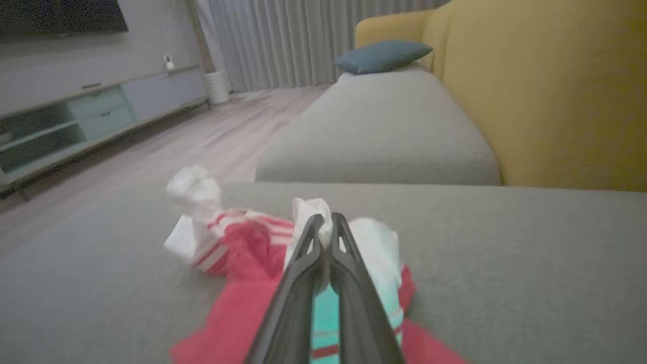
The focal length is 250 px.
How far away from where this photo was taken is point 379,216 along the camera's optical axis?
11.62 inches

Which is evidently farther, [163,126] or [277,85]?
[277,85]

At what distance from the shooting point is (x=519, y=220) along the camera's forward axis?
0.863 feet

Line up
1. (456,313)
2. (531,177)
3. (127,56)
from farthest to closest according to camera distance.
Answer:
(127,56)
(531,177)
(456,313)

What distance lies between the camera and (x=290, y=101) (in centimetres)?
278.6

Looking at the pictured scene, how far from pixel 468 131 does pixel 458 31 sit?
0.718m

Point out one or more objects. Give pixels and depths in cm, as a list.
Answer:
- garment (237,248): 18.1 cm

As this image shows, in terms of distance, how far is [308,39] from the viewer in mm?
3253

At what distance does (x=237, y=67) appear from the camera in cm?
366.0

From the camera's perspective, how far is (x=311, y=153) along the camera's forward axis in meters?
0.577

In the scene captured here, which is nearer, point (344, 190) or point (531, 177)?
point (344, 190)

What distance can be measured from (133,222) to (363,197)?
1.129ft

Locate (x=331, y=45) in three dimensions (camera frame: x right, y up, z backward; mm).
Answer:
(95, 2070, -3244)

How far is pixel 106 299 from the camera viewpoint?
244 mm

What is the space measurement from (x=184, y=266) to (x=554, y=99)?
1.869 feet

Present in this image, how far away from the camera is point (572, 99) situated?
1.150 feet

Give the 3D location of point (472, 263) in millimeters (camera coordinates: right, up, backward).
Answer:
(132, -54, -219)

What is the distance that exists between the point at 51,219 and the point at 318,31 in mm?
3311
